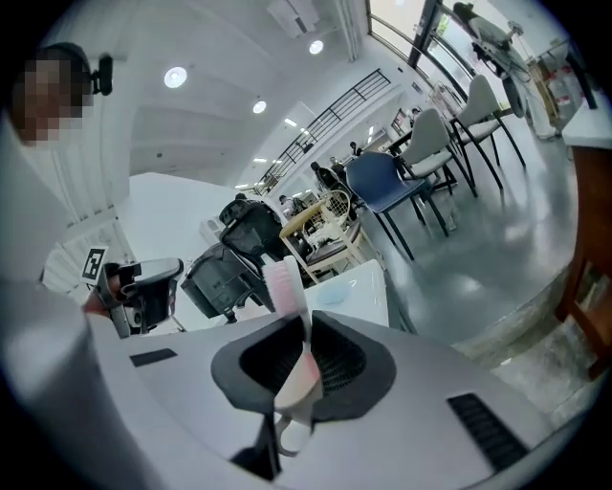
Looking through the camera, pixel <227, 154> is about 17 ft away.
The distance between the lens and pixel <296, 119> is 17 ft.
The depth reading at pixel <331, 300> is 1 ft.
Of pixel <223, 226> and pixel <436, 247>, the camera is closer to pixel <436, 247>.
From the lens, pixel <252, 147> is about 18 ft away.
